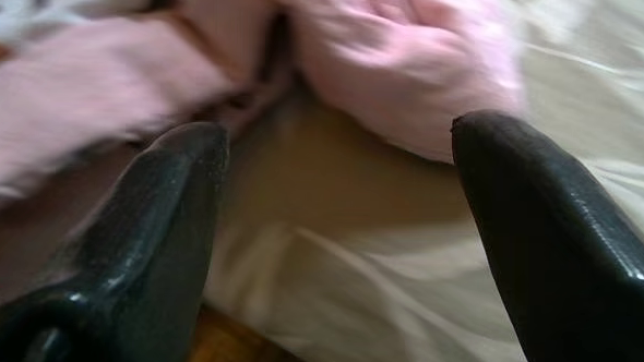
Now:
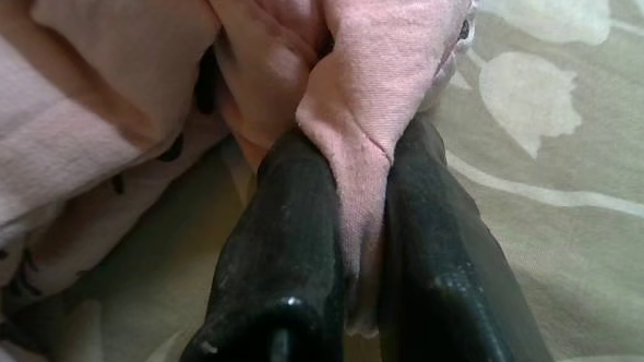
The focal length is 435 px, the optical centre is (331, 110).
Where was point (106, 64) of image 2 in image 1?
[222, 33]
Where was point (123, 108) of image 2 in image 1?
[227, 56]
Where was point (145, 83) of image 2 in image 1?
[239, 43]
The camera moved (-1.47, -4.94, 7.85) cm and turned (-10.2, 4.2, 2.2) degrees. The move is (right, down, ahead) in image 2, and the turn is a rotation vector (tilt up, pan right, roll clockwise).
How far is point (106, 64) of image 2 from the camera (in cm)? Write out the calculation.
Same point in image 1: (222, 33)
Lens distortion: small
With the camera's turn undone = (222, 33) rotated by (10.2, -4.2, -2.2) degrees = (176, -48)
Shift in y = -48 - 64 = -112 px
Pixels from centre = -48 - 110 = -158 px
Depth = (focal length * move down - pixels from centre * move ahead) / shift = (435 * (-4.94) - (-158) * 7.85) / (-112) = (-2148.9 - (-1240.3)) / (-112) = -908.6 / (-112) = 8.1 cm
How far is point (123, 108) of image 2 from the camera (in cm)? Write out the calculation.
Same point in image 1: (227, 56)
Lens distortion: small
With the camera's turn undone = (227, 56) rotated by (10.2, -4.2, -2.2) degrees = (184, -22)
Shift in y = -22 - 108 = -130 px
Pixels from centre = -22 - 110 = -132 px
Depth = (focal length * move down - pixels from centre * move ahead) / shift = (435 * (-4.94) - (-132) * 7.85) / (-130) = (-2148.9 - (-1036.2)) / (-130) = -1112.7 / (-130) = 8.6 cm
